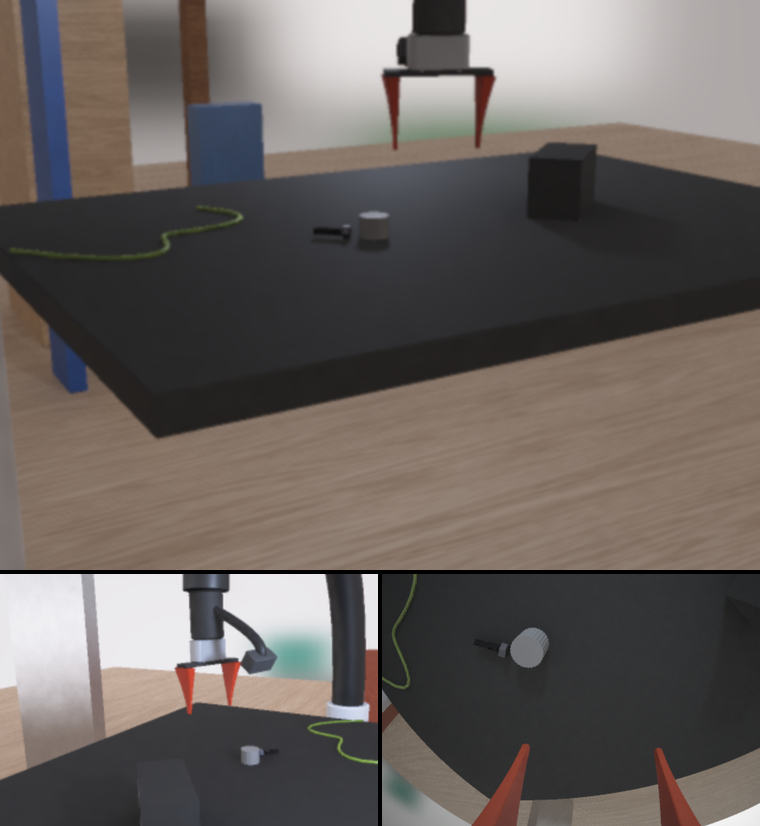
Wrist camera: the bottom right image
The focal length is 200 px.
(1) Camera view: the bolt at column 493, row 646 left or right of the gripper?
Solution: left
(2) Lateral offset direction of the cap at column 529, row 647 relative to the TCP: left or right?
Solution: left
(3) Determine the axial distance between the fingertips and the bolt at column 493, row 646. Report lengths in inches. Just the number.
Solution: 3.2
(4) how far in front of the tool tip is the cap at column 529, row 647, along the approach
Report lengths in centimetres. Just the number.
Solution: 6.9
